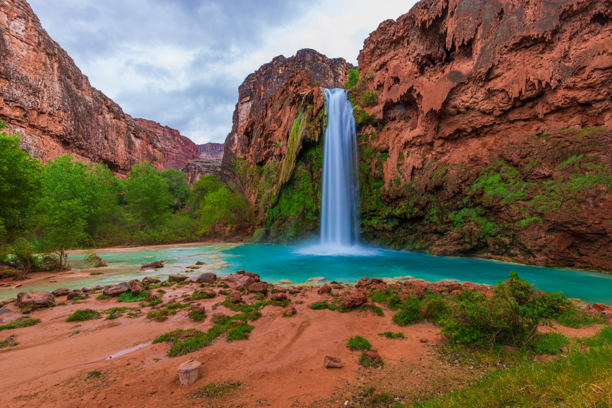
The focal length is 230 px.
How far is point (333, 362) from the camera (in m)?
3.578
